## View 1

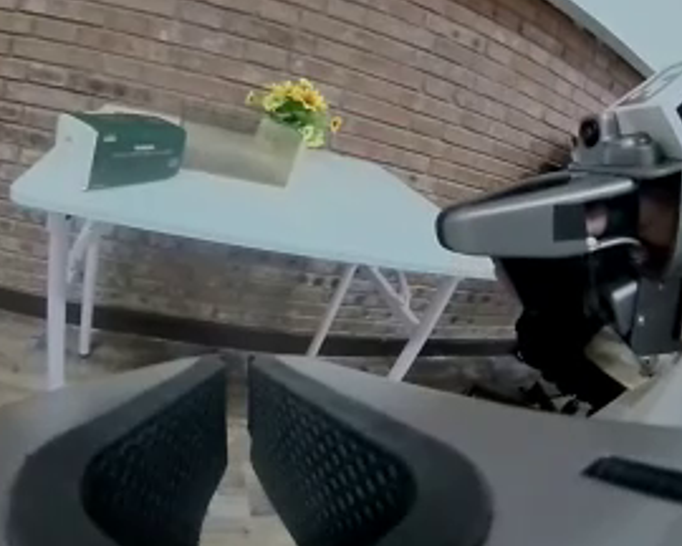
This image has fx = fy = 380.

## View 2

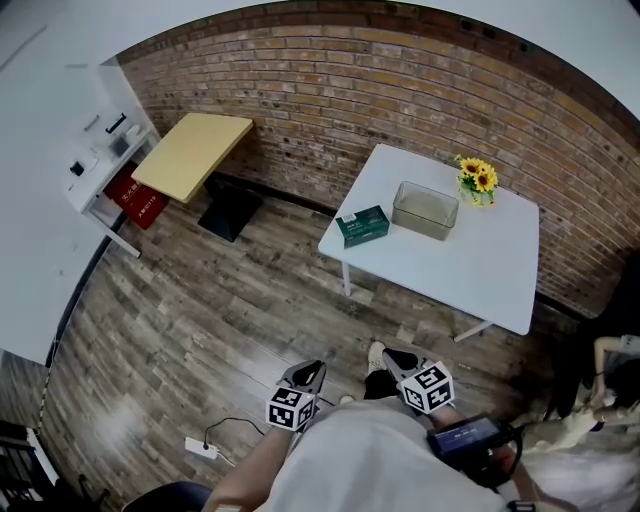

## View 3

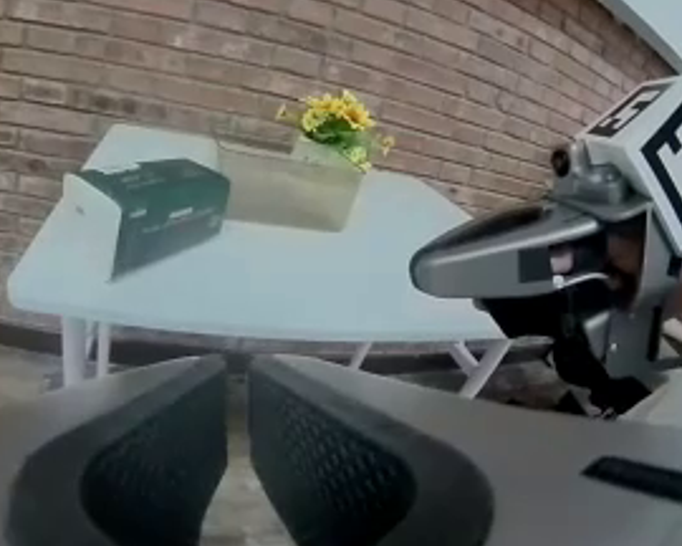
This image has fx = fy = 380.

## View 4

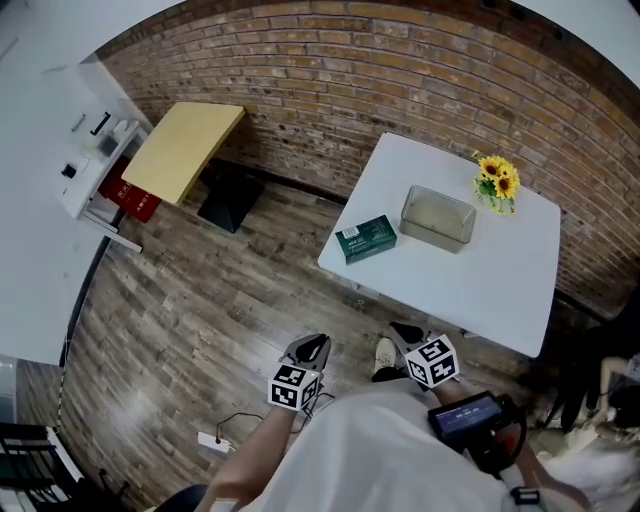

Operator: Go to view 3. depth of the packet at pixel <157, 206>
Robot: approximately 31.6 cm
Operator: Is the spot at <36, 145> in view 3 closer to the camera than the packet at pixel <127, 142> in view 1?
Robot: no
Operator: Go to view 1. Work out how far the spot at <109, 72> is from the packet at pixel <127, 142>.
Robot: approximately 56.0 cm
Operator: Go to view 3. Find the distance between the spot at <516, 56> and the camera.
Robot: approximately 98.6 cm
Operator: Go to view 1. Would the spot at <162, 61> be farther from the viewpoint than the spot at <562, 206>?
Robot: yes
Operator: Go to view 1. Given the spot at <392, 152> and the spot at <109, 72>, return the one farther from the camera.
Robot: the spot at <392, 152>
